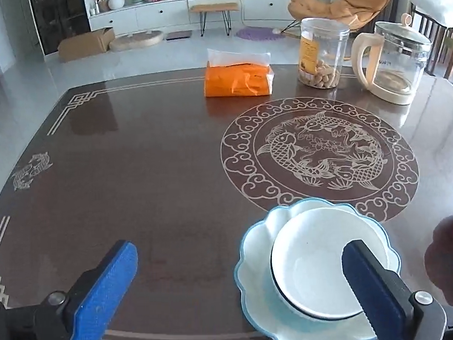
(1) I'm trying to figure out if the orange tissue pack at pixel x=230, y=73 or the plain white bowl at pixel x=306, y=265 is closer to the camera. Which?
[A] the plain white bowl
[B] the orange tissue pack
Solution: A
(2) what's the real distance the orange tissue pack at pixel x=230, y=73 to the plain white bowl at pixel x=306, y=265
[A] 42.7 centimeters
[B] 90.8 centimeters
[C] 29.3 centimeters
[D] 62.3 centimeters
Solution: A
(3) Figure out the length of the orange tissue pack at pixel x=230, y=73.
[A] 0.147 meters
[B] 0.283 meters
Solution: A
